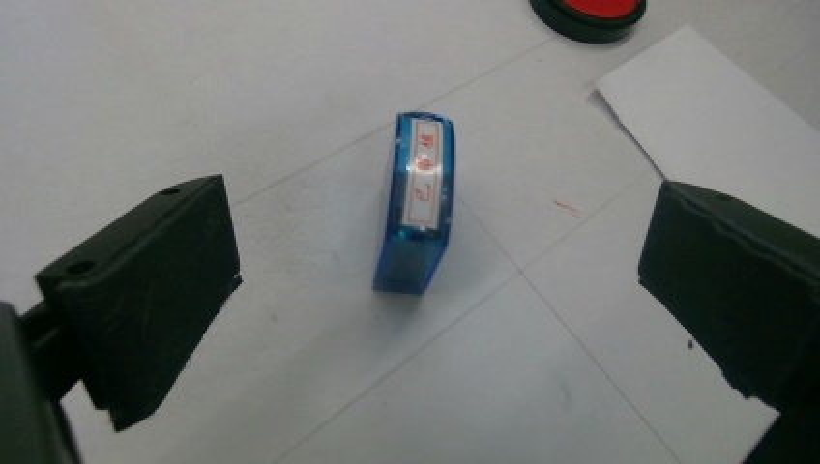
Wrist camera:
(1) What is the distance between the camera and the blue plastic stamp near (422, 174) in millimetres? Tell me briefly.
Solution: I'd estimate 126 millimetres.
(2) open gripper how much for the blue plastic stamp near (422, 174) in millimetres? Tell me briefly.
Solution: Somewhere near 18 millimetres.
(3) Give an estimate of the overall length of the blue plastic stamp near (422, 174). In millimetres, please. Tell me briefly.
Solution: 66 millimetres end to end.
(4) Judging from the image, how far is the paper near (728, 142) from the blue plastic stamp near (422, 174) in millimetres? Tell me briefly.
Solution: Roughly 197 millimetres.
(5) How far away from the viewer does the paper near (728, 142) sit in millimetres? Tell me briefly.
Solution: Looks like 224 millimetres.
